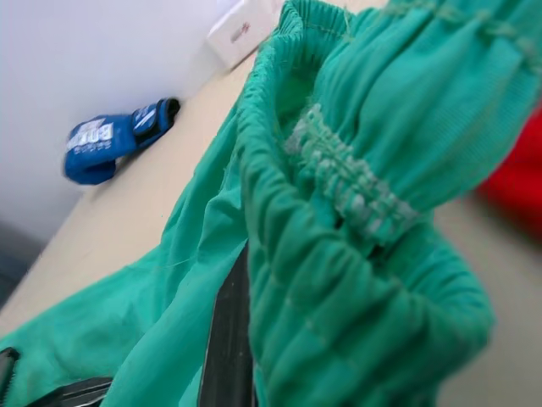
**Question:** distance camera the elastic waistband located at (347, 186)
Give it in cm. Not visible? Then just say N/A.
**Answer:** about 6.8cm

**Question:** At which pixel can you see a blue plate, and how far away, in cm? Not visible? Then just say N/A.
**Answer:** N/A

